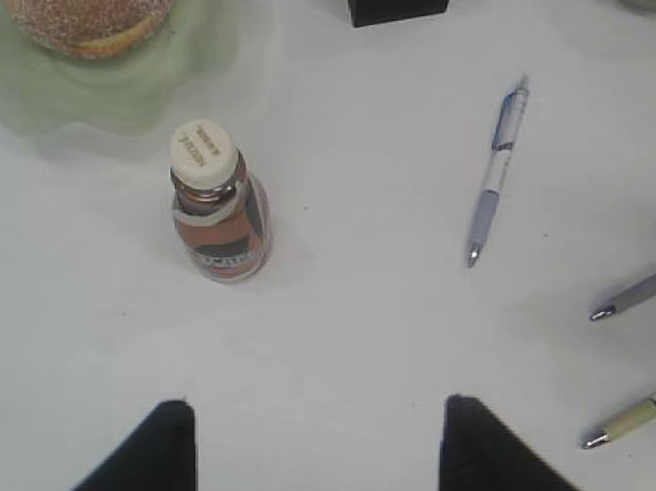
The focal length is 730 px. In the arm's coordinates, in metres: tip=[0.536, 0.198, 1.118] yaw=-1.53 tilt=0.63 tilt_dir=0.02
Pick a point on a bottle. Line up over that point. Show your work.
Bottle: at (219, 206)
Where the gripper would land: (300, 455)
Gap right in the image ~ -0.043 m
Gap up in the image ~ 0.123 m
Image right, in the arm's axes = (cos(yaw), sin(yaw)) = (cos(-1.53), sin(-1.53)) = (0.041, -0.999)
Image up, in the arm's axes = (-sin(yaw), cos(yaw)) = (0.999, 0.041)
Move = gap right * image right + gap up * image up = -0.043 * (0.041, -0.999) + 0.123 * (0.999, 0.041) = (0.121, 0.048) m
New position = tip + move = (0.536, 0.198) + (0.121, 0.048) = (0.657, 0.246) m
Distance to move = sqrt(0.121**2 + 0.048**2) = 0.130 m
Lined up to begin with (within 0.02 m)? 0.130 >= 0.02, so no
